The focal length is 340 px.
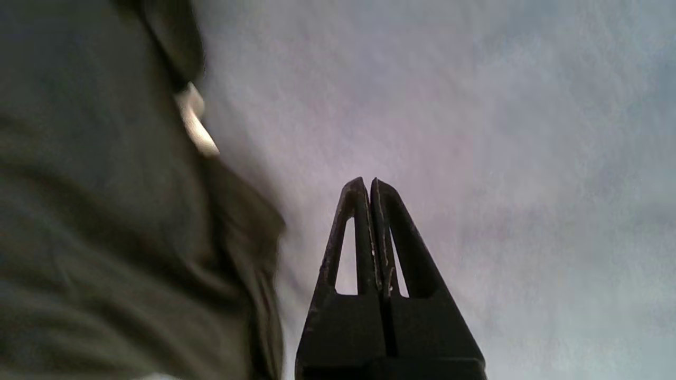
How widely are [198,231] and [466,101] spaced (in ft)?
0.457

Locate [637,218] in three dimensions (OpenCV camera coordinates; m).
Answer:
(0.151, 0.014, 0.171)

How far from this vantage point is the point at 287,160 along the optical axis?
0.524 ft

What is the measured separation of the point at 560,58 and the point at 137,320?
0.233 m

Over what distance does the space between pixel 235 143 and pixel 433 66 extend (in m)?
0.094

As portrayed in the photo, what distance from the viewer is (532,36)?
13.9 centimetres

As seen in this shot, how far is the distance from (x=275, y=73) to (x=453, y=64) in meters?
0.076

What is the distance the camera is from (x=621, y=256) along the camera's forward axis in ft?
0.591

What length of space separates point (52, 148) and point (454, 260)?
197mm

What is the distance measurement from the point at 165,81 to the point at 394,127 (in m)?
0.102

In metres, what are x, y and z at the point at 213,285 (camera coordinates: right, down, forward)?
(-0.064, 0.048, 0.172)

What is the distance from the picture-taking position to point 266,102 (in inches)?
5.89

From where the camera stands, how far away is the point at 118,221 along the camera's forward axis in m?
0.157

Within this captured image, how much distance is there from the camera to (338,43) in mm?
141

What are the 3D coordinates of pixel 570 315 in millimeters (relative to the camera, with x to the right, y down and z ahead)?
(135, 73, 197)

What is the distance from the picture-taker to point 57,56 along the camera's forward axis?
136 millimetres

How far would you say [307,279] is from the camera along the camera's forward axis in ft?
0.609

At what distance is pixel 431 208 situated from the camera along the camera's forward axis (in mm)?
169
